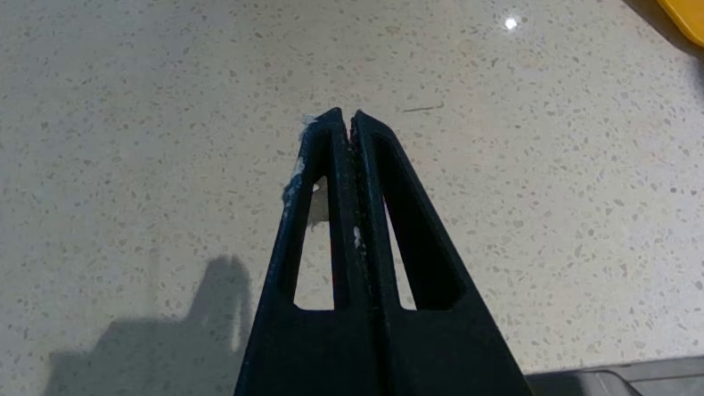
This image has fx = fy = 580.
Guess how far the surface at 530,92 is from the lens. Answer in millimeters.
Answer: About 356 mm.
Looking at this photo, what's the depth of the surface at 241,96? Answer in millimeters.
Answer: I'd estimate 335 mm.
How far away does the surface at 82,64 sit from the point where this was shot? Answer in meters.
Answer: It's 0.332 m away.
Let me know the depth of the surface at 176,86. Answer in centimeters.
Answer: Roughly 33.3 cm.
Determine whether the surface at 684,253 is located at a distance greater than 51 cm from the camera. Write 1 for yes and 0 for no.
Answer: 0
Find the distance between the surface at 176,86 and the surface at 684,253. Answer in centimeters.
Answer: Just about 30.0 cm.
